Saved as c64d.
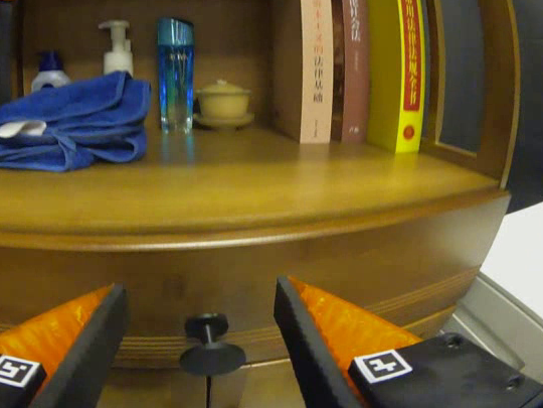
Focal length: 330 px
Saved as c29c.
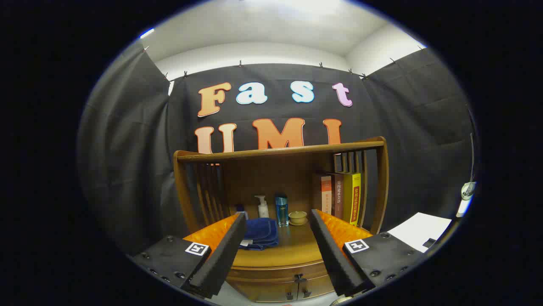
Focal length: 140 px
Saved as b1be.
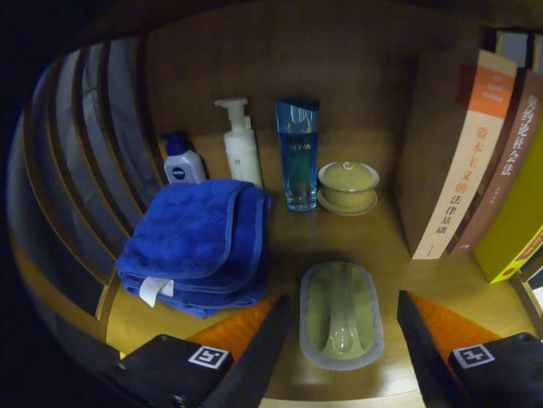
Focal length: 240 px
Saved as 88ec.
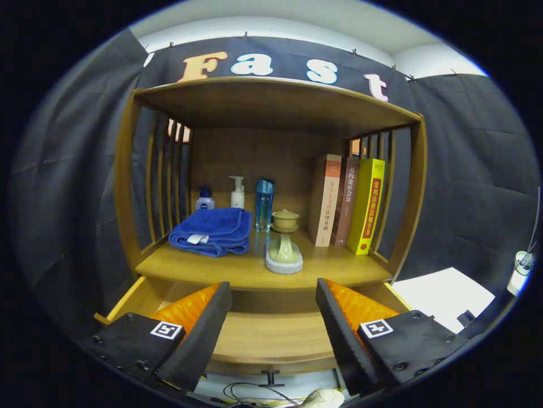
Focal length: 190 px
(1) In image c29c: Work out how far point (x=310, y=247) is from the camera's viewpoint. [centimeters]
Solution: 38.6 cm
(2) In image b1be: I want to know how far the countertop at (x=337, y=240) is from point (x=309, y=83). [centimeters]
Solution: 24.6 cm
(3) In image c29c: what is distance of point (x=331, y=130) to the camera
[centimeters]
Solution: 96.6 cm
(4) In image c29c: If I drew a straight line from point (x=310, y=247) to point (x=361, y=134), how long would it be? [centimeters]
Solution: 105.6 cm
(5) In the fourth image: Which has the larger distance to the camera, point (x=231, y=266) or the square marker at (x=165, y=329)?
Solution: Point (x=231, y=266)
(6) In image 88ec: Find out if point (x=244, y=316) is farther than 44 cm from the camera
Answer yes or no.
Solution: No
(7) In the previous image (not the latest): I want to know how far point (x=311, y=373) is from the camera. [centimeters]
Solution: 16.0 cm
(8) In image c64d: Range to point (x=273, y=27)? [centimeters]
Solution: 44.2 cm
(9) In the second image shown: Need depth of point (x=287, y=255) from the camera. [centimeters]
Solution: 34.7 cm
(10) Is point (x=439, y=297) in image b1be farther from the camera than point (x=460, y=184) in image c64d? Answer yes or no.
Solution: No
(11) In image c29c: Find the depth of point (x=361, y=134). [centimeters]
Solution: 100.5 cm
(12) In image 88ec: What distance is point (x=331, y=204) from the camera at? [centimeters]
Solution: 46.1 cm
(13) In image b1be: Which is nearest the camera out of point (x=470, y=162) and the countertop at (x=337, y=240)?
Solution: Point (x=470, y=162)
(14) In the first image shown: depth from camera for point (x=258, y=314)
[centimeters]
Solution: 20.5 cm
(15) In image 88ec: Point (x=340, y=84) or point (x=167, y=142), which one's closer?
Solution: Point (x=167, y=142)
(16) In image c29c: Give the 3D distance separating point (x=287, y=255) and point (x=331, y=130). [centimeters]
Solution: 95.4 cm
